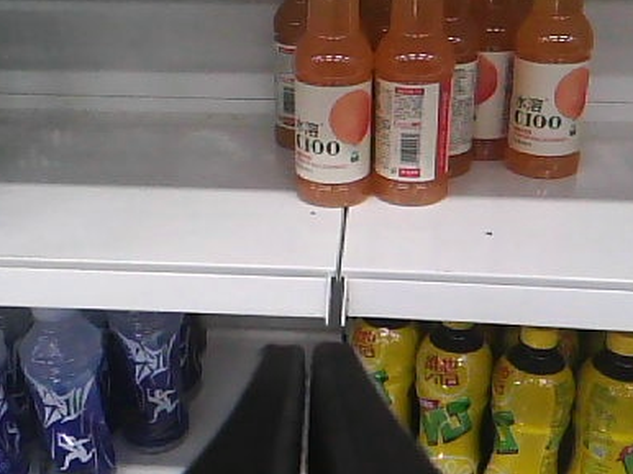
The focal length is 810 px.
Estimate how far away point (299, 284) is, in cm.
57.3
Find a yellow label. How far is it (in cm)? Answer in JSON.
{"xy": [530, 402], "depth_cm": 67.2}
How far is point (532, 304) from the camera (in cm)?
56.0
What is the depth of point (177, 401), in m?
0.83
